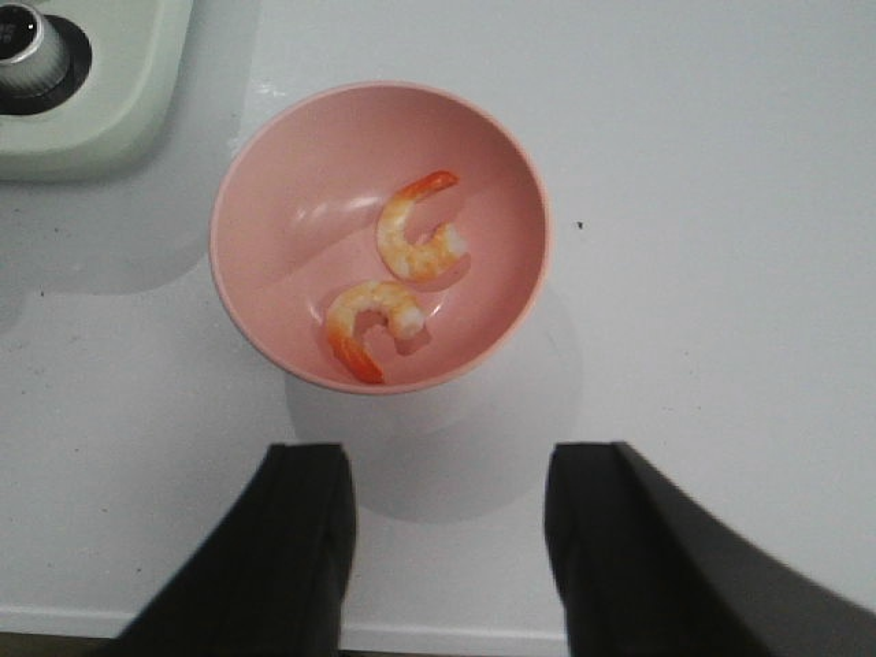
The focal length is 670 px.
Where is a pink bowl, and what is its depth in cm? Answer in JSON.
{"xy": [303, 197], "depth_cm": 30.6}
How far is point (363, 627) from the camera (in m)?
0.276
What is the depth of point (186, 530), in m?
0.287
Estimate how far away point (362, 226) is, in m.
0.322
